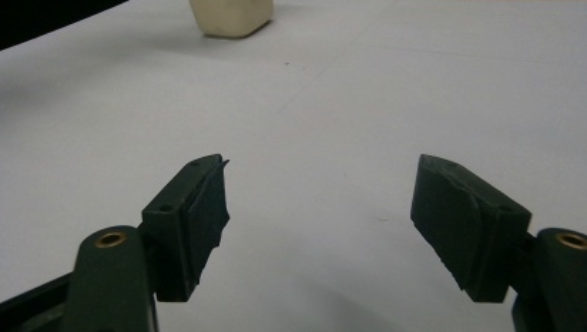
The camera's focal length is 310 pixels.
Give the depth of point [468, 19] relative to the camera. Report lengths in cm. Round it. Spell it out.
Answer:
thirty-two centimetres
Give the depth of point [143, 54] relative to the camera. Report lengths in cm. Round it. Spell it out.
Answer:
thirty-seven centimetres
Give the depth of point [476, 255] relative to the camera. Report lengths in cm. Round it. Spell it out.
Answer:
seven centimetres
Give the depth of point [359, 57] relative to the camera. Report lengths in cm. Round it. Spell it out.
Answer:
twenty-nine centimetres
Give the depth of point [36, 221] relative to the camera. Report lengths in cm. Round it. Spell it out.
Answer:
nineteen centimetres
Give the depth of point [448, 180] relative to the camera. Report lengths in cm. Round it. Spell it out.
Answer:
eight centimetres
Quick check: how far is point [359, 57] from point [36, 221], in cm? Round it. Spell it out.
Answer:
twenty-eight centimetres
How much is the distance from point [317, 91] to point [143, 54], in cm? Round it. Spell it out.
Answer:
twenty-four centimetres
